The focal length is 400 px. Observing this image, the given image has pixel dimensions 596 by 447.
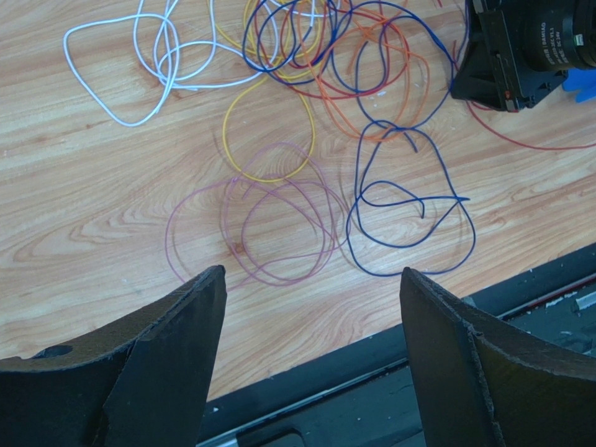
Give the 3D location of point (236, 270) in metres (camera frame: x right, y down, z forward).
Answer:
(-0.053, 0.041, 0.353)

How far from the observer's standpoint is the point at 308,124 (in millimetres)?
369

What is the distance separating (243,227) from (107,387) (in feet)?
0.96

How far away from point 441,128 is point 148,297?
31.1 centimetres

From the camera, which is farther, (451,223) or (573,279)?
(573,279)

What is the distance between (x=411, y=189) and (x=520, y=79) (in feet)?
0.43

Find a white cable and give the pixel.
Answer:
[136,56]

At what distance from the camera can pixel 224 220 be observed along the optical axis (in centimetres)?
35.3

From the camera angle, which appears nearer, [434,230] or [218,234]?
[218,234]

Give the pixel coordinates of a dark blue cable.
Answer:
(406, 195)

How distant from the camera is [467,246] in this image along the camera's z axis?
0.39 metres

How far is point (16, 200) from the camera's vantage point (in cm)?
32.9

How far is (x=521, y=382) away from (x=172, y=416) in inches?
2.95

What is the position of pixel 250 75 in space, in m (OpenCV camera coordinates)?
(-0.042, -0.132, 0.363)

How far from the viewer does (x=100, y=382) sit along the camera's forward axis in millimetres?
63

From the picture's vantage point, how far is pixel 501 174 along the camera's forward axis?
0.40 meters

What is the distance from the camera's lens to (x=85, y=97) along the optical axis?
13.40 inches

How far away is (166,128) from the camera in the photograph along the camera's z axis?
1.146 ft

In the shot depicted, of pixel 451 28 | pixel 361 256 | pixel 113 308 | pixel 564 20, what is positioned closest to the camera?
pixel 564 20
